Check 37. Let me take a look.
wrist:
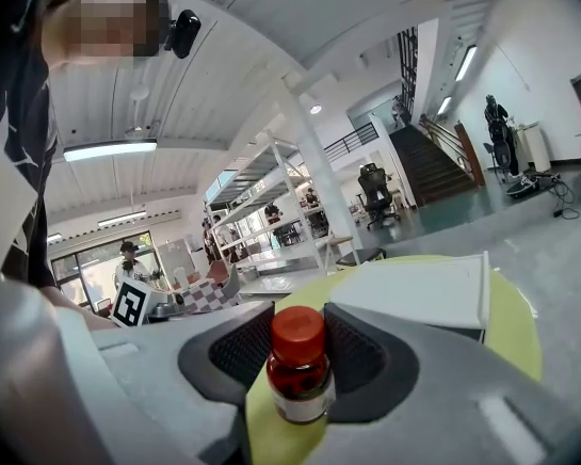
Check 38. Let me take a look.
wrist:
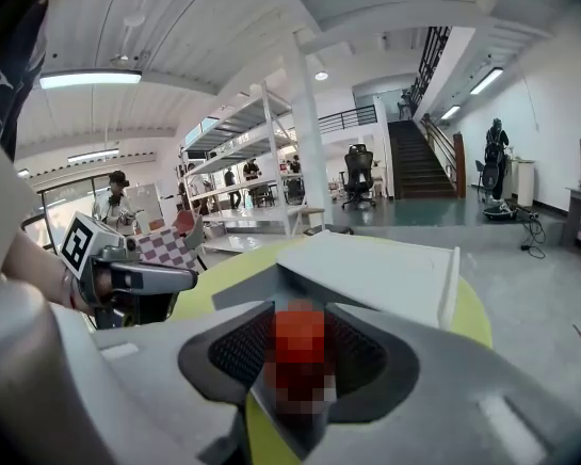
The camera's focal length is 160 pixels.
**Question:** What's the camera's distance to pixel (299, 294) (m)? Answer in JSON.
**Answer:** {"result_m": 0.27}

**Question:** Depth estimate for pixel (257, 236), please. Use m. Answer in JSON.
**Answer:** {"result_m": 2.77}

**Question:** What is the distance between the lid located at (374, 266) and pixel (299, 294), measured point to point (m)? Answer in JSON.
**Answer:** {"result_m": 0.14}

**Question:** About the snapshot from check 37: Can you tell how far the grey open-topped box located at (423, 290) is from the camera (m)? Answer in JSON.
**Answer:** {"result_m": 0.17}

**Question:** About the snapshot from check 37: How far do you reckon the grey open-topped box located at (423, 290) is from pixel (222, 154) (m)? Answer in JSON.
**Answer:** {"result_m": 3.57}

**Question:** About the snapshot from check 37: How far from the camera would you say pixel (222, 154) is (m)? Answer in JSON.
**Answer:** {"result_m": 2.93}

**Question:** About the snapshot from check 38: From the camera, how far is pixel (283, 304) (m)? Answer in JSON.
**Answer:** {"result_m": 0.26}

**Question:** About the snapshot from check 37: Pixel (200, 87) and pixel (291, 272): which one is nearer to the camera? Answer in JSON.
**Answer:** {"result": "pixel (200, 87)"}

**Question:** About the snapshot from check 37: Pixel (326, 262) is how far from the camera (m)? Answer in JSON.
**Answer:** {"result_m": 1.69}

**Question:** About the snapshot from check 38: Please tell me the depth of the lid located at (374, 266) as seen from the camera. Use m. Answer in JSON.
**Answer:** {"result_m": 0.19}

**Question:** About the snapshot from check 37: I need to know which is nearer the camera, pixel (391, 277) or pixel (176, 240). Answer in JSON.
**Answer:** {"result": "pixel (391, 277)"}

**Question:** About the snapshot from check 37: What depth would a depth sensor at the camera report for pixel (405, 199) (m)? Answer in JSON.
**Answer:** {"result_m": 3.12}

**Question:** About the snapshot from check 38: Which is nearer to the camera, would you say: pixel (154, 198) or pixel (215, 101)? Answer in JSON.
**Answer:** {"result": "pixel (215, 101)"}

